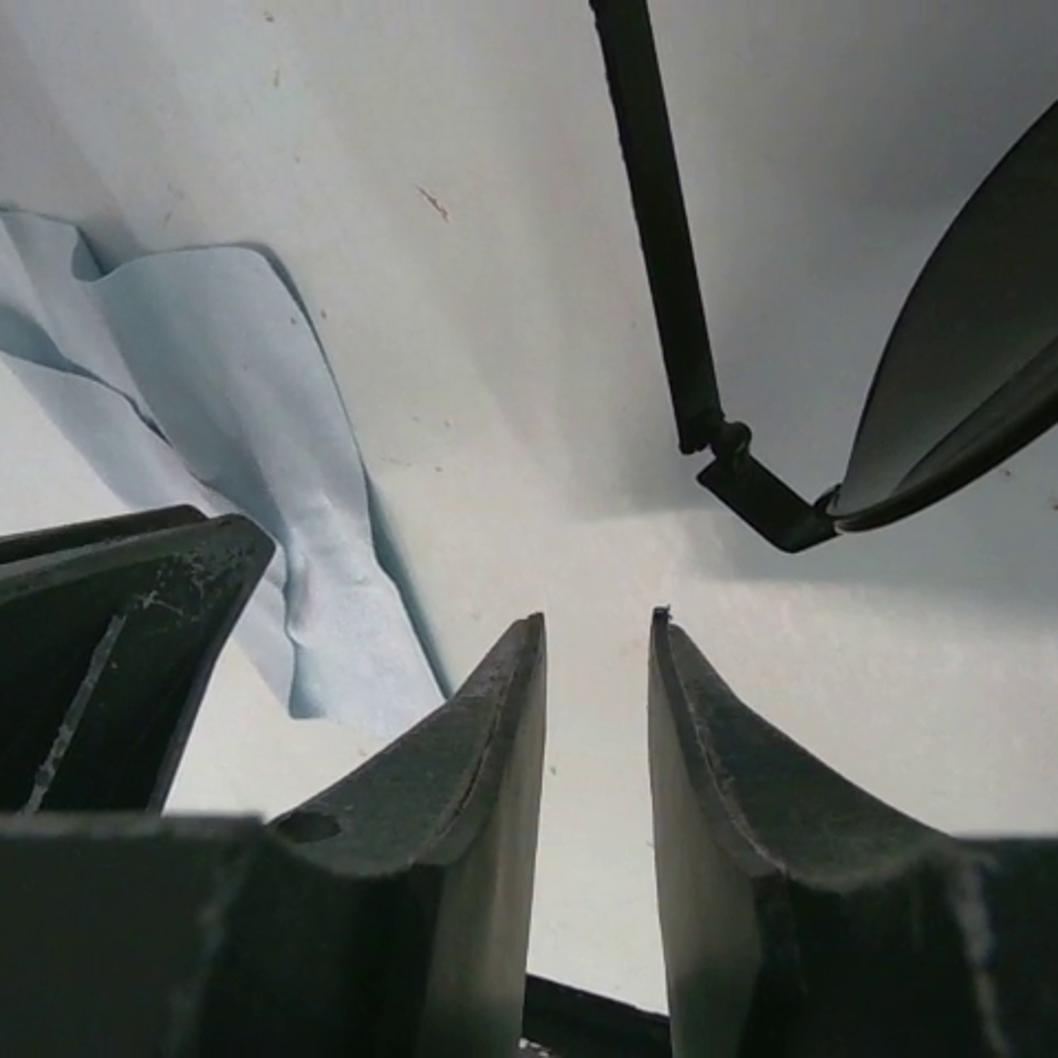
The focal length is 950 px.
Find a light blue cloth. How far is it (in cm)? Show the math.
Position in the image: (166, 353)
Edge pixels: (64, 223), (432, 674)
Size in the image = √((432 − 64)² + (674 − 223)²) = 582 px
Real size ≈ 12.7 cm
Depth = focal length × real size ÷ size in the image = 950 × 12.7 ÷ 582 = 20.7 cm
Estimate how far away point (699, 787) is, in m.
0.082
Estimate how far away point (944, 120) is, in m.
0.102
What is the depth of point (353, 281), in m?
0.165
